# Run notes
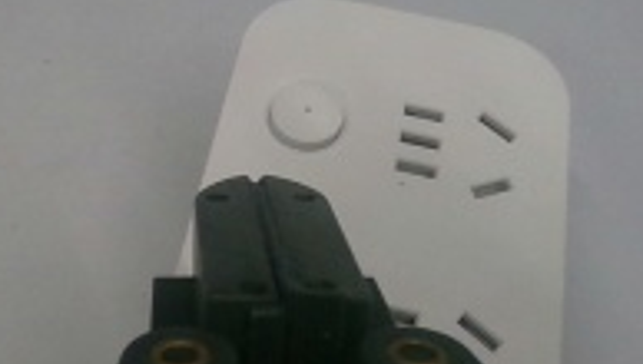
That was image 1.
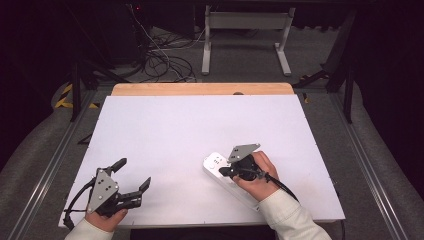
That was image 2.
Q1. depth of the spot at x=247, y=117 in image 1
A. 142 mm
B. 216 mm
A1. A.

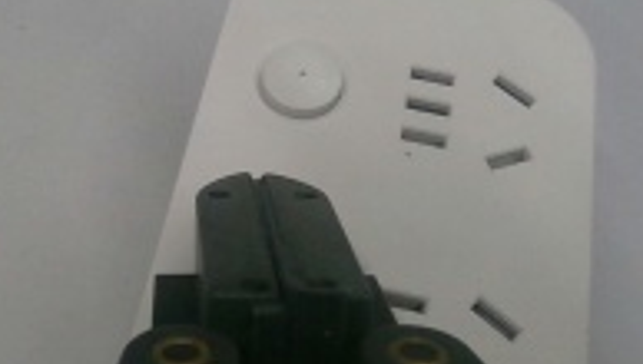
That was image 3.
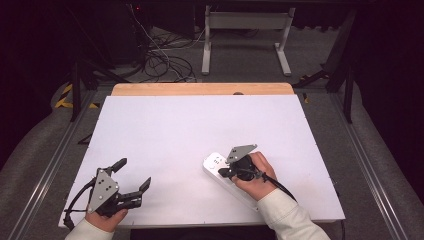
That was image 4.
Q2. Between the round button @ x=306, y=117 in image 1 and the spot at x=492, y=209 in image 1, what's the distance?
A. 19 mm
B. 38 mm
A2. B.

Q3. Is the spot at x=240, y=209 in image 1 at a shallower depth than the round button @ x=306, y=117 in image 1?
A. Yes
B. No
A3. A.

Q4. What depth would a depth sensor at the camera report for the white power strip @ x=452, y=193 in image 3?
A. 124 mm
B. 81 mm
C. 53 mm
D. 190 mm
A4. A.

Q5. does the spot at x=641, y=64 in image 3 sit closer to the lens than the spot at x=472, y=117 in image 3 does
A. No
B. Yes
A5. A.

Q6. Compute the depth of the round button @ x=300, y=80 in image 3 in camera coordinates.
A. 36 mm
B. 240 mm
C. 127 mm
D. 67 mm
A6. C.

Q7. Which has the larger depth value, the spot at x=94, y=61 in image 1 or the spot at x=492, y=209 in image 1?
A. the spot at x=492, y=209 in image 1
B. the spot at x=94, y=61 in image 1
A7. B.

